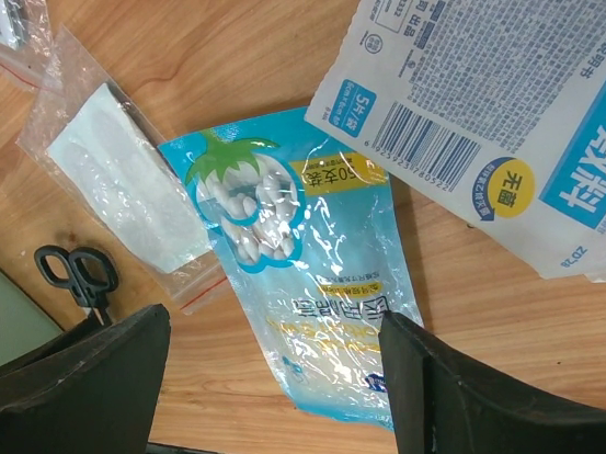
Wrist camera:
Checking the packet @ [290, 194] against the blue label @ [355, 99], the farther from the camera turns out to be the packet.
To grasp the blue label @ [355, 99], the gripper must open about 0.010 meters.
